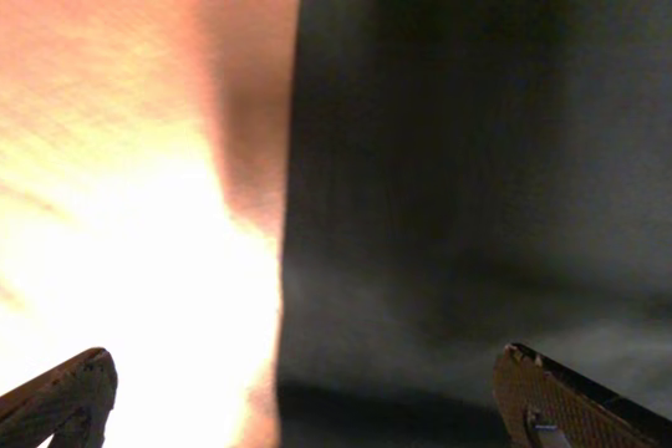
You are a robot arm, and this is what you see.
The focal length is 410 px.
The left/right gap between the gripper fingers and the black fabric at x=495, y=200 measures 8.9 centimeters to the right.
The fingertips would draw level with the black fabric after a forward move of 10.4 centimeters.
